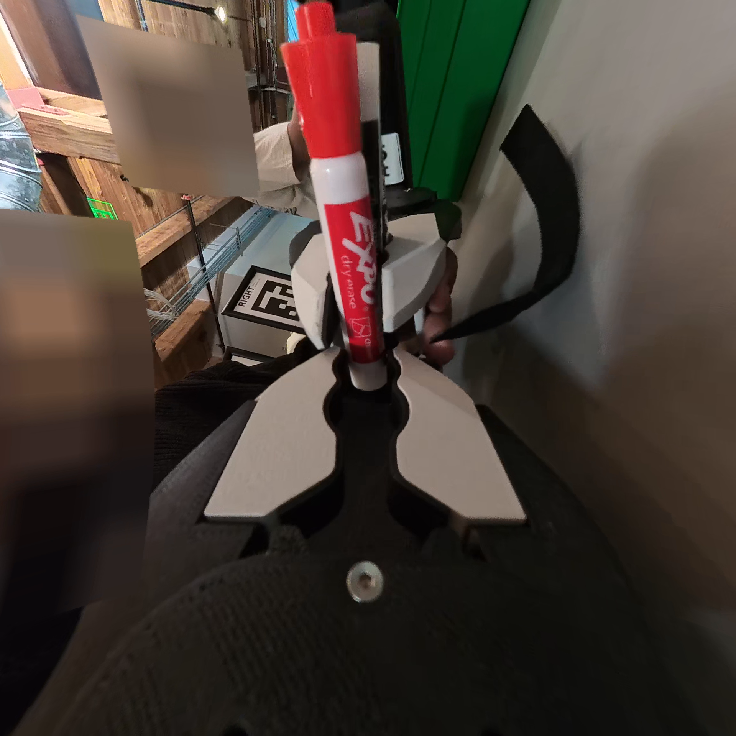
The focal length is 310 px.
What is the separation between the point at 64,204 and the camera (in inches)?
80.01

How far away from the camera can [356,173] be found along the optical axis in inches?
3.34

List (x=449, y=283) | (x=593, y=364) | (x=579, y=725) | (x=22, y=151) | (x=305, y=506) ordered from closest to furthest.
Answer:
(x=579, y=725), (x=305, y=506), (x=593, y=364), (x=449, y=283), (x=22, y=151)

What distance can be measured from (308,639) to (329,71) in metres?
0.110

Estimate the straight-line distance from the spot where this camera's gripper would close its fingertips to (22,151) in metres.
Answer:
2.462

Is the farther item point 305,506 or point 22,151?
point 22,151

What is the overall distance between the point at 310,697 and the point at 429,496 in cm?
3.8

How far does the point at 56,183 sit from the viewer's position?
196.1 cm

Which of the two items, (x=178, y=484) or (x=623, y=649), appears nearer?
(x=623, y=649)

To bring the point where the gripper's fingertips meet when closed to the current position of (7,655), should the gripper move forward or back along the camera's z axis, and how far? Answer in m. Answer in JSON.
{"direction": "forward", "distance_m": 0.056}

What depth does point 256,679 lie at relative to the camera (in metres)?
0.041

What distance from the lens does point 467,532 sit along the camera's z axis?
0.064 m

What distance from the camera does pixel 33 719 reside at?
0.131 feet

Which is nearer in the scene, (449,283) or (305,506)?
(305,506)

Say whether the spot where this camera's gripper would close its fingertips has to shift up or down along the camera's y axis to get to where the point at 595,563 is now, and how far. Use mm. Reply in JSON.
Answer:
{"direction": "down", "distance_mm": 43}

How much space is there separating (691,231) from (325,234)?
0.329 ft

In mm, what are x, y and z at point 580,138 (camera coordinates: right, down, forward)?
(97, -104, 140)

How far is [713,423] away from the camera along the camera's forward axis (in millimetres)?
68

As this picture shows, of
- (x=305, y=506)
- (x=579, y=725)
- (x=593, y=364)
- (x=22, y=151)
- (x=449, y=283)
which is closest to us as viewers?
(x=579, y=725)

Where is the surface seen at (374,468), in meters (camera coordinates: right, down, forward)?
(0.006, 0.089, 0.272)

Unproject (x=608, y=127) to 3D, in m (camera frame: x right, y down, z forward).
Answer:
(0.095, -0.095, 0.122)

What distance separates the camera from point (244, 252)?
4.778m

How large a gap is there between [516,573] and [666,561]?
46 millimetres

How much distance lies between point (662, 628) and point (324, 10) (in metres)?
0.157

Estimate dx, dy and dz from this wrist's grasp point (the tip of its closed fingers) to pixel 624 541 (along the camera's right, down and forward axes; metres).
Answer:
(0.069, 0.054, -0.063)

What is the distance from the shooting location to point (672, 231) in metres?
0.086

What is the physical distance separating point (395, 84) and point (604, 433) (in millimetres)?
196
